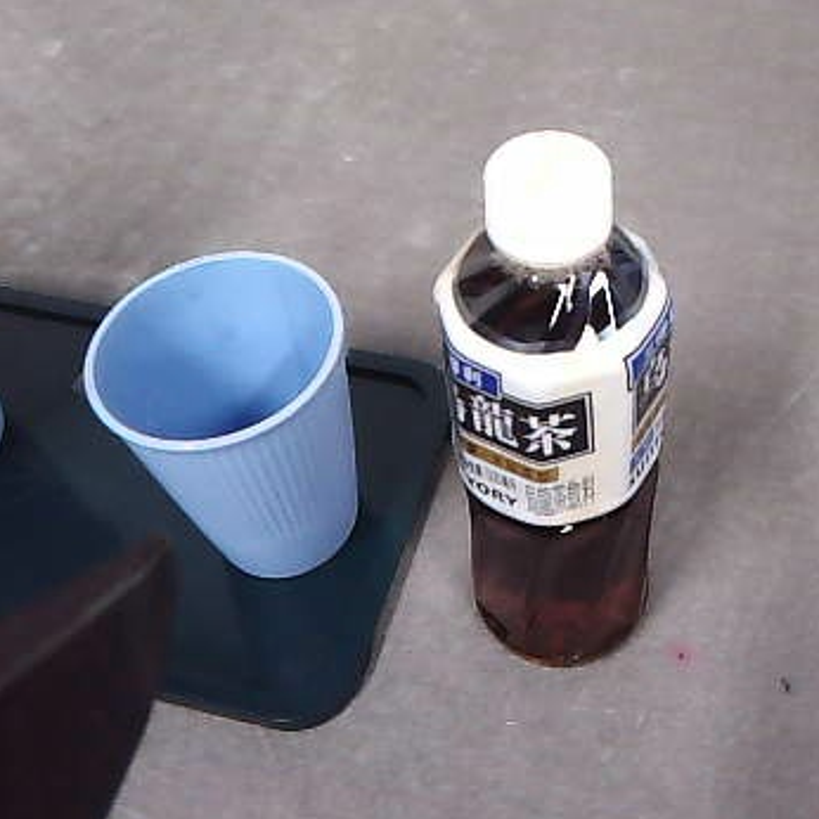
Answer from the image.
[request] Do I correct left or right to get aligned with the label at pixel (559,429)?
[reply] right
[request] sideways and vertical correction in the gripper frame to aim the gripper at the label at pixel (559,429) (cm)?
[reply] 1.3 centimetres right, then 5.5 centimetres down
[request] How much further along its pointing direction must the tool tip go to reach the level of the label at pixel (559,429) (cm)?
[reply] 13.9 centimetres
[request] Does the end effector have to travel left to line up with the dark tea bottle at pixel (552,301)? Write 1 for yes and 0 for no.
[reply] 0
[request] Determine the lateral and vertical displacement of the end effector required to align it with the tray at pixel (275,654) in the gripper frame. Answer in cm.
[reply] 8.3 centimetres left, then 18.1 centimetres down
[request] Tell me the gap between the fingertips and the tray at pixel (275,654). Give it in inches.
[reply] 11.3 inches
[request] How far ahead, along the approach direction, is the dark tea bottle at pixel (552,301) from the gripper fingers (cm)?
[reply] 13.6 centimetres
